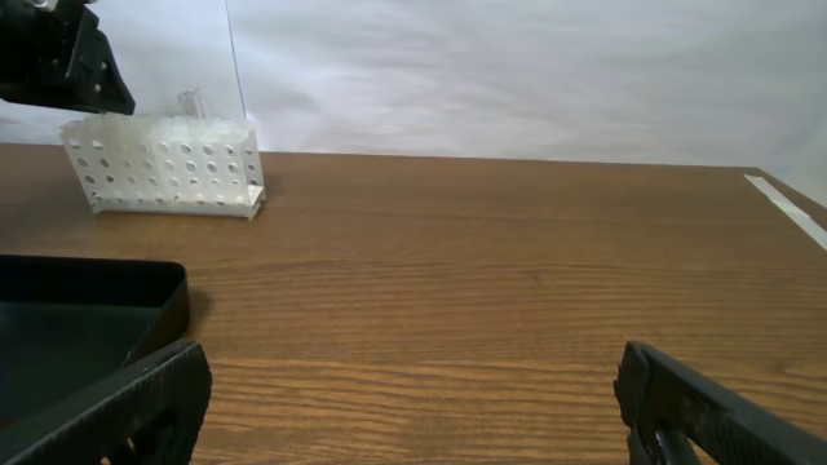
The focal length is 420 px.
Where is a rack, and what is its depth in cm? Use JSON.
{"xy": [162, 169], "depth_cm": 43.3}
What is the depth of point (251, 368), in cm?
29.9
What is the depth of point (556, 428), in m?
0.27
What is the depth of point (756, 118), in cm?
59.4
